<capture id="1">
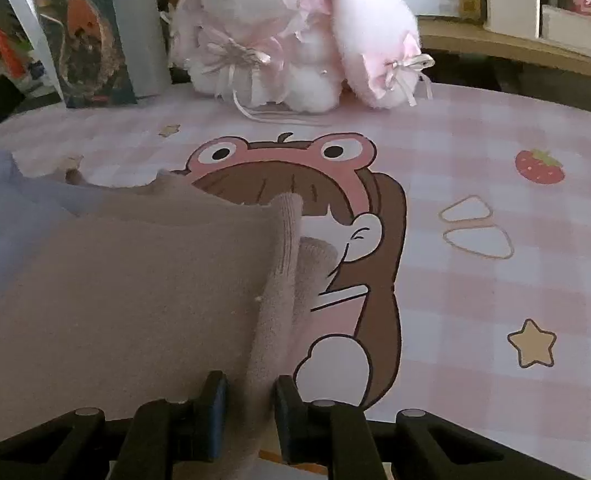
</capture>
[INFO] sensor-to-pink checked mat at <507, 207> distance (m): 0.219
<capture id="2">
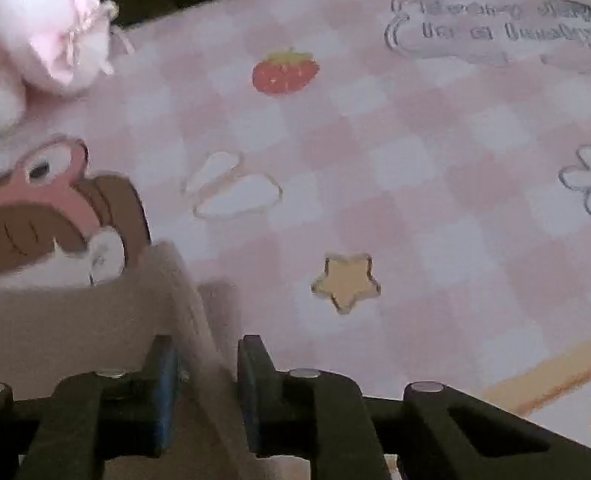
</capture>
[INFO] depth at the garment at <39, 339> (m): 0.170
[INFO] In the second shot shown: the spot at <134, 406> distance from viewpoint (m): 0.089
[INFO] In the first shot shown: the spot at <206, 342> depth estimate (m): 0.147
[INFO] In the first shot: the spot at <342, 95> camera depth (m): 0.333
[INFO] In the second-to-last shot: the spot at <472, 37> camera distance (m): 0.314
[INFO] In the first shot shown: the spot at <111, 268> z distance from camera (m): 0.181
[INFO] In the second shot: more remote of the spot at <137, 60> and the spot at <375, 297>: spot at <137, 60>
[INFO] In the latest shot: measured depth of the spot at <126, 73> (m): 0.322
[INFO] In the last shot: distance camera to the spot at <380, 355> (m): 0.190
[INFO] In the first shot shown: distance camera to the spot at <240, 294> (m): 0.159
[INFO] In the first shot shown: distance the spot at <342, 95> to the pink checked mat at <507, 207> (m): 0.174
